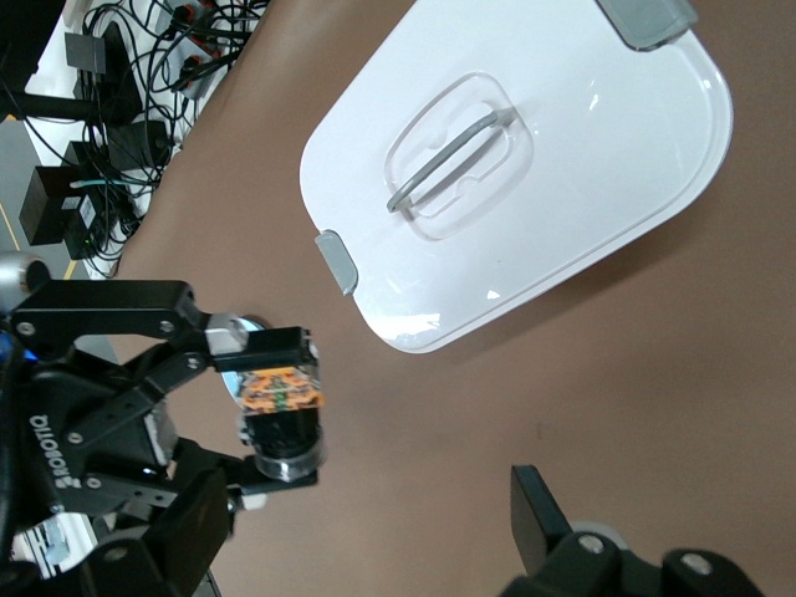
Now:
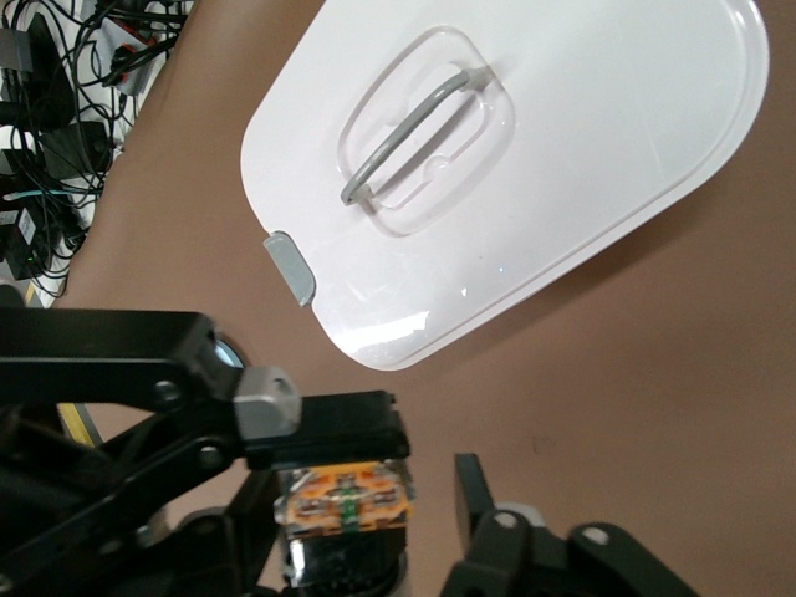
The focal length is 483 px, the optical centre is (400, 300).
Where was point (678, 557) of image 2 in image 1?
[660, 535]
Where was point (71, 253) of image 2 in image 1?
[125, 238]
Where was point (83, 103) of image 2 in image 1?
[148, 104]
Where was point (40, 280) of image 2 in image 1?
[94, 261]
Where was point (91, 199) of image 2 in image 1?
[148, 190]
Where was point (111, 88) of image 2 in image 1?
[175, 92]
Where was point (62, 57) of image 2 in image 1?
[132, 62]
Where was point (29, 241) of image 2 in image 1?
[88, 225]
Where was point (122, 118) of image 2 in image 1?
[183, 119]
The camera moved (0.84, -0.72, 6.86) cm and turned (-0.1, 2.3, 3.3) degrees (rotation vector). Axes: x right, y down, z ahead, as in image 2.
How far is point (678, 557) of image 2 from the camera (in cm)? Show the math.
In image 1: (660, 535)
Lens distortion: small
With the camera's turn undone = (660, 535) rotated by (0.1, -2.3, -3.3) degrees = (648, 515)
Shift in y = 515 - 557 = -42 px
Pixels from centre = 515 - 300 = 215 px
Depth = (focal length * move down - pixels from centre * move ahead) / shift = (483 * (-0.72) - 215 * 6.86) / (-42) = (-347.76 - 1474.9) / (-42) = -1822.66 / (-42) = 43.4 cm
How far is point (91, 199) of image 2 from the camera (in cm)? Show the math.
In image 1: (148, 190)
Lens distortion: small
With the camera's turn undone = (148, 190) rotated by (0.1, -2.3, -3.3) degrees = (117, 202)
Shift in x = 117 - 91 = 26 px
Pixels from centre = 117 - 400 = -283 px
Depth = (focal length * move right - pixels from centre * move ahead) / shift = (483 * 0.84 - (-283) * 6.86) / 26 = (405.72 - (-1941.38)) / 26 = 2347.1 / 26 = 90.3 cm
